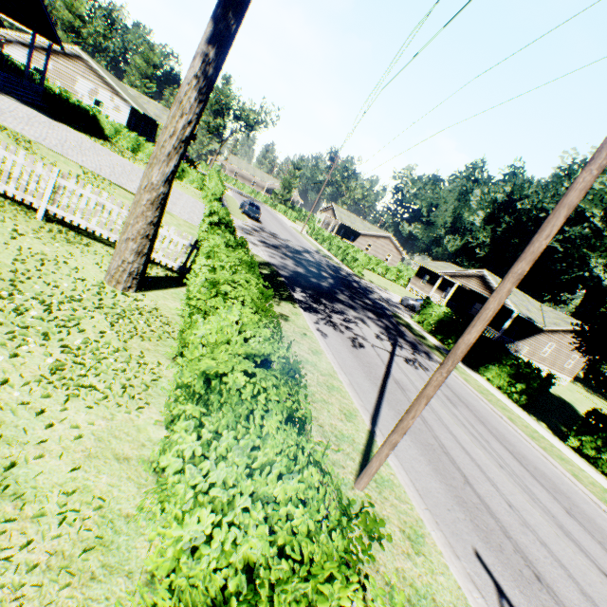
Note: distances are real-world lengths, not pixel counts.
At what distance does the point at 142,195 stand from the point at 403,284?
4691 cm

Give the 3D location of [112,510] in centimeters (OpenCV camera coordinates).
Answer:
(-211, 229, 335)

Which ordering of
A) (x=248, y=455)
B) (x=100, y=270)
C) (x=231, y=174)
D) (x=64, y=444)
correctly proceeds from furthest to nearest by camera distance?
(x=231, y=174), (x=100, y=270), (x=64, y=444), (x=248, y=455)

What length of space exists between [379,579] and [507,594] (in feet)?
8.91

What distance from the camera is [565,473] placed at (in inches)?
418

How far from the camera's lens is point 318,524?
7.33 ft

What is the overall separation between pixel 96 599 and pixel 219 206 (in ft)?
54.8

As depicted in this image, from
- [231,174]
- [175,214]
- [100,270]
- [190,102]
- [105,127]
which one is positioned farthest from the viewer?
[231,174]

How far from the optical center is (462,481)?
7.20 metres

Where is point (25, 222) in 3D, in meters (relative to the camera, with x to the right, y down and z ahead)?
(-7.12, -2.07, 7.76)

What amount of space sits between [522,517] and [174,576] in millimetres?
8502

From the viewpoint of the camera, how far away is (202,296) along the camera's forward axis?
15.3 feet

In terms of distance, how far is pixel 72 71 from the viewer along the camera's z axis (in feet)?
94.9

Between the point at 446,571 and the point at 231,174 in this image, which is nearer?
the point at 446,571

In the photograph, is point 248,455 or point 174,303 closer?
point 248,455

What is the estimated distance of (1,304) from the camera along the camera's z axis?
16.8 feet

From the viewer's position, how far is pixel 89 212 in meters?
8.52

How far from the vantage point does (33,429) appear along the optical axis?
371cm

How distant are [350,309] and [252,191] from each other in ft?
207

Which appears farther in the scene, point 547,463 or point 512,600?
point 547,463

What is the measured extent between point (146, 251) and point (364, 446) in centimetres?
670

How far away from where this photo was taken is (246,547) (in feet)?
5.90

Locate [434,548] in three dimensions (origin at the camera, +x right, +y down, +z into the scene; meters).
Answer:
(2.12, 3.95, 4.89)
